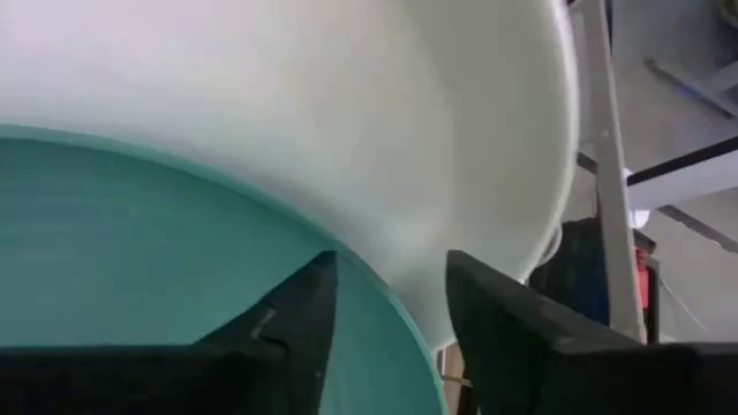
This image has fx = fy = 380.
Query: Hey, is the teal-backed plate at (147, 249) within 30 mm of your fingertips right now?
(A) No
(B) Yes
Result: A
